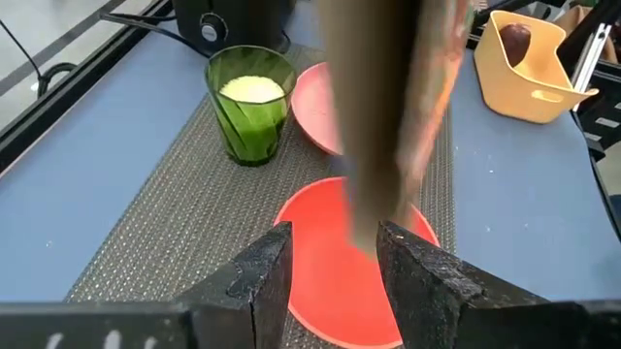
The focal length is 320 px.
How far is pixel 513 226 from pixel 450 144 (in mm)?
136

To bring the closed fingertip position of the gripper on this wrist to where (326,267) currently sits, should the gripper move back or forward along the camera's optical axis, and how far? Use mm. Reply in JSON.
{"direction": "forward", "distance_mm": 198}

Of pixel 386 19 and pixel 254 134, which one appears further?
pixel 254 134

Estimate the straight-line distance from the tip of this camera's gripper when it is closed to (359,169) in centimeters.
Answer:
4.1

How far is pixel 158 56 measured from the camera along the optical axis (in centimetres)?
45.9

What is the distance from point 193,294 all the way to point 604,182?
659 millimetres

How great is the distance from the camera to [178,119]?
0.399 meters

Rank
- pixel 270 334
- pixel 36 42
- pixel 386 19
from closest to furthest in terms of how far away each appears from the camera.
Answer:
pixel 270 334 → pixel 386 19 → pixel 36 42

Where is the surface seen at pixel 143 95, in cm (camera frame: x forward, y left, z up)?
(41.4, 22.6, 10.9)

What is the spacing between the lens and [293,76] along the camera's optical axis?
31.7 centimetres

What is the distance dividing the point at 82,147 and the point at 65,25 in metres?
1.862

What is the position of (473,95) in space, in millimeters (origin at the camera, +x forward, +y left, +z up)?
(531, -273, 139)

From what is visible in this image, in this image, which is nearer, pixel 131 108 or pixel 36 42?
pixel 131 108

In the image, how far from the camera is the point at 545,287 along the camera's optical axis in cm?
34.7

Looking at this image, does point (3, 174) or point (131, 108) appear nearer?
point (3, 174)

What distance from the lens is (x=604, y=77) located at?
60.8cm

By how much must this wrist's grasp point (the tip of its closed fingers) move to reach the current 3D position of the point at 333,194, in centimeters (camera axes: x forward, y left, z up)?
(19.7, -0.9, 0.3)

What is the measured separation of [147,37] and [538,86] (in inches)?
23.25

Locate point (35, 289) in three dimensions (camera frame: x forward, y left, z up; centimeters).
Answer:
(26.9, 24.0, -9.7)

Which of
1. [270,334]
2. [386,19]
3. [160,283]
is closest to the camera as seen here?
[270,334]

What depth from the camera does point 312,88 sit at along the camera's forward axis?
0.448 meters

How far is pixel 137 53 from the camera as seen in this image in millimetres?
457

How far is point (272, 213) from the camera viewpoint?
0.345m

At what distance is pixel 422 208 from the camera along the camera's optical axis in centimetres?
38.0

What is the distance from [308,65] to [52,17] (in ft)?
6.415

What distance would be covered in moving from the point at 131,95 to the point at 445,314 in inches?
18.09

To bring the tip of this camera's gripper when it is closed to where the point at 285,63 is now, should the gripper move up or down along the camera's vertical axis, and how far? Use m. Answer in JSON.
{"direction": "up", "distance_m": 0.138}
